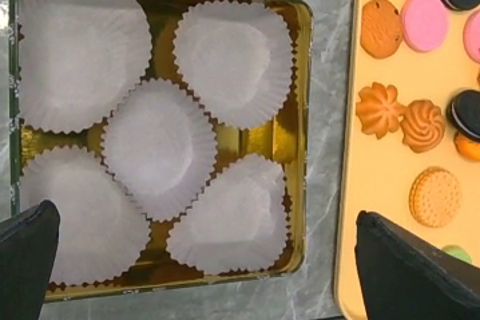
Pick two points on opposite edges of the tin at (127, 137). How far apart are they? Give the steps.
Actual size ≈ 17.3 cm
Opposite edges: (10, 137), (305, 137)
Size in pixels = 305 − 10 = 295 px
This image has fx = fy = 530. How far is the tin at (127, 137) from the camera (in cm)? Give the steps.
Depth = focal length × actual size ÷ size in pixels = 530 × 17.3 ÷ 295 = 31.1 cm
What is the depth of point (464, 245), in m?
0.45
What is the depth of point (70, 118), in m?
0.29
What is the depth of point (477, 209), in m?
0.45
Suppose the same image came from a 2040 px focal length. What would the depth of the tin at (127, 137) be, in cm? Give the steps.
Depth = focal length × actual size ÷ size in pixels = 2040 × 17.3 ÷ 295 = 119.6 cm
